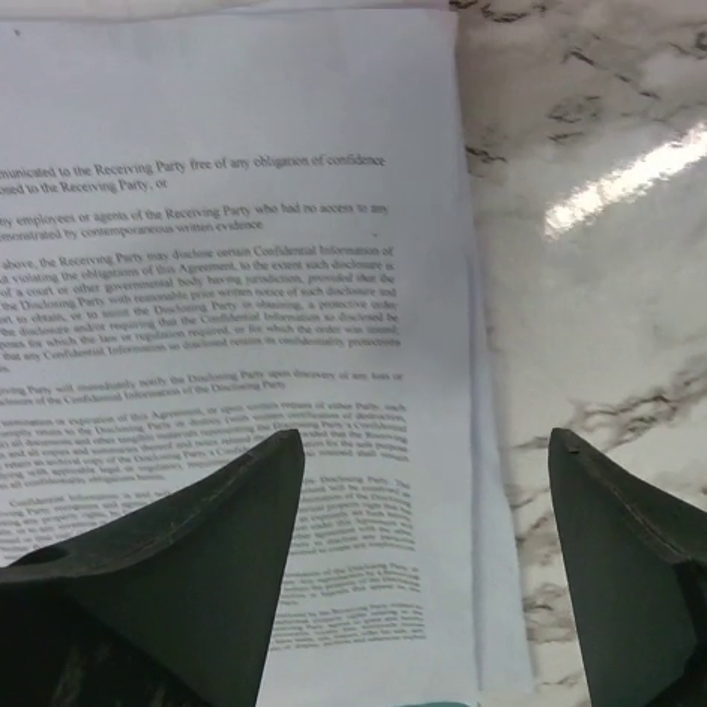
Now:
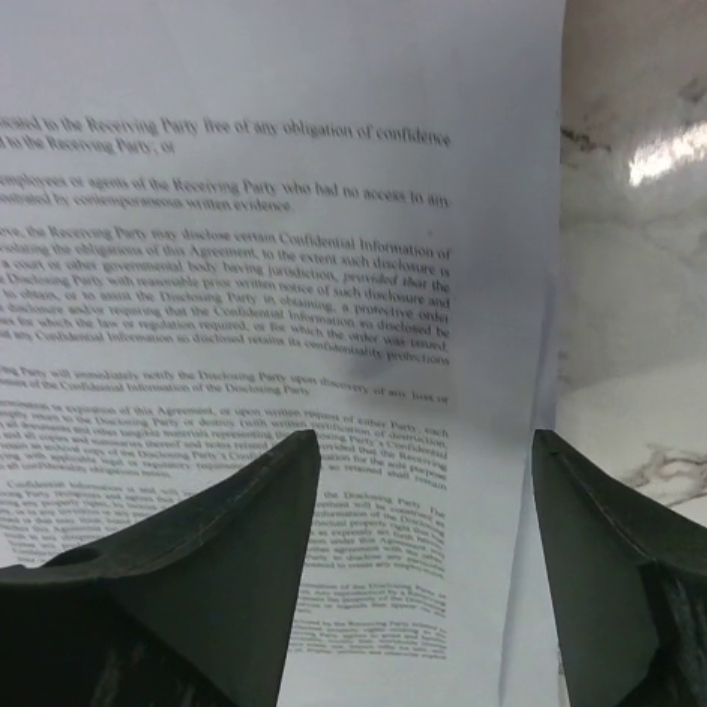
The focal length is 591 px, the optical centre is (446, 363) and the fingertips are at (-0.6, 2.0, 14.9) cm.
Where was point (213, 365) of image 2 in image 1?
[201, 368]
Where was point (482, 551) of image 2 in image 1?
[445, 517]
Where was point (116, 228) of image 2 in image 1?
[116, 255]
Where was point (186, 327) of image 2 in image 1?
[177, 336]
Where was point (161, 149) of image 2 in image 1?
[155, 185]
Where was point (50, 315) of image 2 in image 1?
[57, 336]
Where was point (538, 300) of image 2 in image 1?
[464, 283]
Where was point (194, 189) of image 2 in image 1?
[183, 216]
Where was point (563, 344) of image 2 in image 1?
[490, 320]
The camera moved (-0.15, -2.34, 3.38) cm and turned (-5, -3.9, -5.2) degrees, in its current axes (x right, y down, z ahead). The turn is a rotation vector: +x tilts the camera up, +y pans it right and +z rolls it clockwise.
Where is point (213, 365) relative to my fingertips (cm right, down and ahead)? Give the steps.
Match in image 1: (201, 368)
Lens distortion: small
Without the rotation = (201, 368) rotated by (5, 3.9, 5.2) degrees = (249, 297)
Parallax in y = 297 − 365 = -68 px
Pixels from centre = 297 − 363 = -66 px
Depth = (focal length × move down − pixels from centre × move ahead) / parallax = (591 × (-2.34) − (-66) × 3.38) / (-68) = (-1382.94 − (-223.08)) / (-68) = -1159.86 / (-68) = 17.1 cm
Right of the camera = (x − centre x) × depth / focal length = (213 − 446) × 17.1 / 591 = -6.7 cm
Down from the camera = (y − centre y) × depth / focal length = (365 − 363) × 17.1 / 591 = 0.1 cm
From the fingertips = (right, down, depth) − fingertips = (-6.7, 0.1, 17.1) − (-0.6, 2.0, 14.9) = (-6.1, -1.9, 2.2) cm
Between the fingers? no
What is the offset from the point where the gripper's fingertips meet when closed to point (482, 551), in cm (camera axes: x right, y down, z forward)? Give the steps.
Match in image 1: (445, 517)
Lens distortion: small
Without the rotation = (445, 517) rotated by (5, 3.9, 5.2) degrees = (473, 464)
Parallax in y = 464 − 551 = -87 px
Pixels from centre = 464 − 363 = 101 px
Depth = (focal length × move down − pixels from centre × move ahead) / parallax = (591 × (-2.34) − 101 × 3.38) / (-87) = (-1382.94 − 341.38) / (-87) = -1724.32 / (-87) = 19.8 cm
Right of the camera = (x − centre x) × depth / focal length = (482 − 446) × 19.8 / 591 = 1.2 cm
Down from the camera = (y − centre y) × depth / focal length = (551 − 363) × 19.8 / 591 = 6.3 cm
From the fingertips = (right, down, depth) − fingertips = (1.2, 6.3, 19.8) − (-0.6, 2.0, 14.9) = (1.8, 4.3, 4.9) cm
Between the fingers? no
